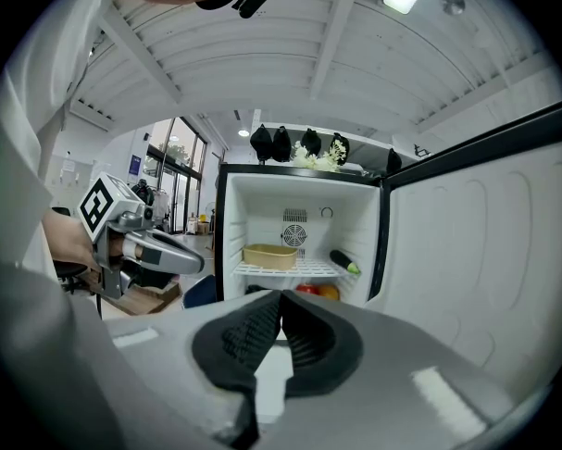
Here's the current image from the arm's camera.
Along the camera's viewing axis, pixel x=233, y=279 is thirty-four centimetres out.
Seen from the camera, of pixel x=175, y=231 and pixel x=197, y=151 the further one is pixel x=197, y=151.
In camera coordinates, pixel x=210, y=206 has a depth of five hundred eighty-two centimetres.
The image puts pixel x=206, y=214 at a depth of five hundred eighty centimetres.
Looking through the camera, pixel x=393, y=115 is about one hundred fifty-one centimetres away.
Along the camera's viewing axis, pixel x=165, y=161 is three hundred forty-nine centimetres out.
